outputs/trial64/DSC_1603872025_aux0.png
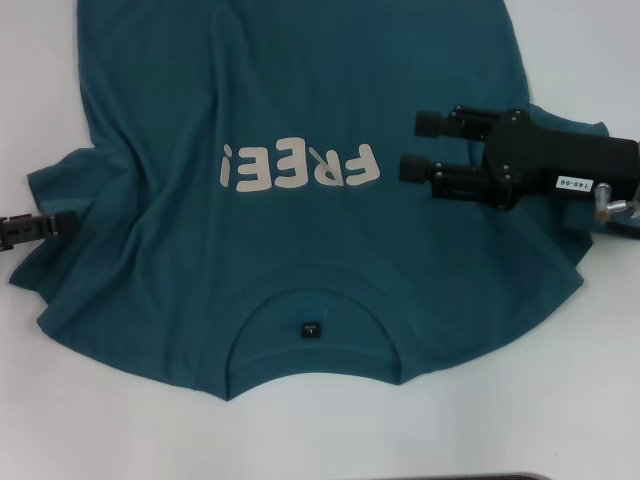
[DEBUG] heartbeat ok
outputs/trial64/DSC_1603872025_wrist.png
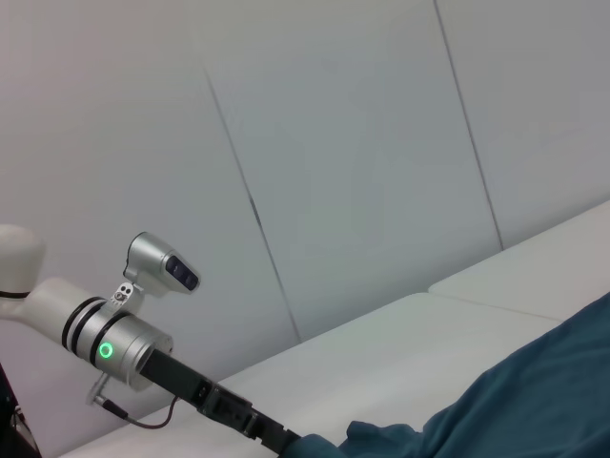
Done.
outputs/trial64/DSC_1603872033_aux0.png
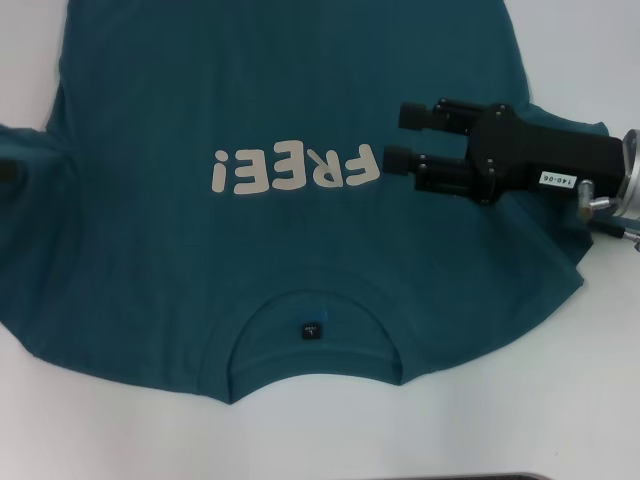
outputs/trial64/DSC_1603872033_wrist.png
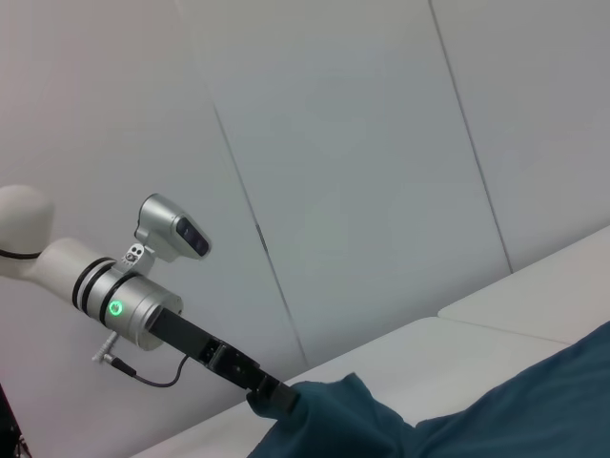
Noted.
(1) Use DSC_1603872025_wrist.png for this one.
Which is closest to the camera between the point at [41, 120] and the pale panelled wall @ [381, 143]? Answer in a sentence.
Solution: Of the point at [41, 120] and the pale panelled wall @ [381, 143], nearest the camera position is the point at [41, 120].
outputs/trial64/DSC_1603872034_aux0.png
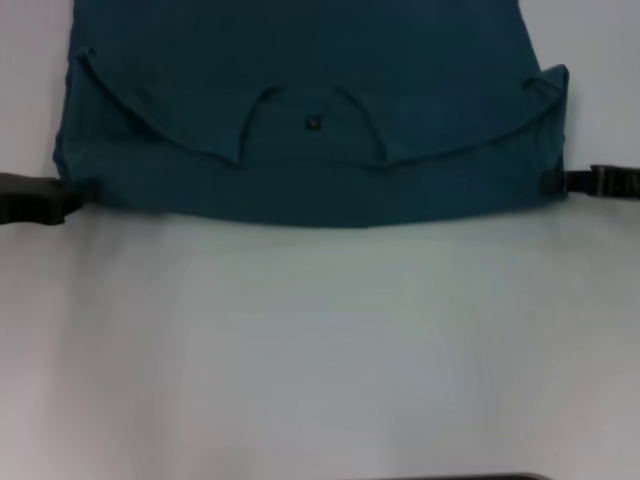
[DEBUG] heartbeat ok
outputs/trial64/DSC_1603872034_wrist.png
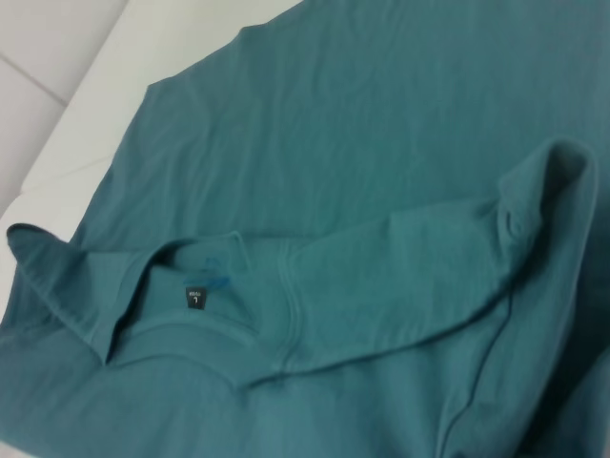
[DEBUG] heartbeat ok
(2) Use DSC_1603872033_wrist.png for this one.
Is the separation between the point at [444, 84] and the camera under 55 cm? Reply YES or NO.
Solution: NO
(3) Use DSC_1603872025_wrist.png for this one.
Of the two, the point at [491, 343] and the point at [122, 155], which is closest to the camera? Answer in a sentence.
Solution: When the point at [491, 343] and the point at [122, 155] are compared by distance to the camera, the closer is the point at [491, 343].
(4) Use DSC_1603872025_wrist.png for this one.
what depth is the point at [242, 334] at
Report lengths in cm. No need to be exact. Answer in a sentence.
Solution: In camera coordinates, the point at [242, 334] has a depth of 90 cm.
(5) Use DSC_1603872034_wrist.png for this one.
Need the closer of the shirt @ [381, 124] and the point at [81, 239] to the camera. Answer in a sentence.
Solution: Comparing how far the shirt @ [381, 124] and the point at [81, 239] are from the camera, the nearer is the shirt @ [381, 124].
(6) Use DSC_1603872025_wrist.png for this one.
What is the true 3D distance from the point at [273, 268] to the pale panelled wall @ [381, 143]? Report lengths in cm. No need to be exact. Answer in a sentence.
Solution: The point at [273, 268] and the pale panelled wall @ [381, 143] sit about 27 cm from each other.
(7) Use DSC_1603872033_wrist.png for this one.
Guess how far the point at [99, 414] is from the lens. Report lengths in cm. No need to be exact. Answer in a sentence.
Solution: The point at [99, 414] appears at a camera distance of 82 cm.
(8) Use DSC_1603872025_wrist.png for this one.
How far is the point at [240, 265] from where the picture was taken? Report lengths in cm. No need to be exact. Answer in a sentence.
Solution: From the lens, the point at [240, 265] is about 89 cm away.
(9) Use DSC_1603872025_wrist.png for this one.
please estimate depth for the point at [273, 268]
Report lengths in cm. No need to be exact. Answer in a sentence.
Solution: From the lens, the point at [273, 268] is about 91 cm away.
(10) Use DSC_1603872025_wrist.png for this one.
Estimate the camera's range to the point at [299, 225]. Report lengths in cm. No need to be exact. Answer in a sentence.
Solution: The distance between the lens and the point at [299, 225] is 91 cm.
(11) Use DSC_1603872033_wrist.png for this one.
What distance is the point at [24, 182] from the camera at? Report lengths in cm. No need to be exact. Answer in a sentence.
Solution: Looking through the camera, the point at [24, 182] is about 77 cm away.
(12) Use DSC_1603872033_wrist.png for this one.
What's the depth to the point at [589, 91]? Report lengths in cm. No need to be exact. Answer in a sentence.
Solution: The point at [589, 91] lies at roughly 102 cm from the camera.
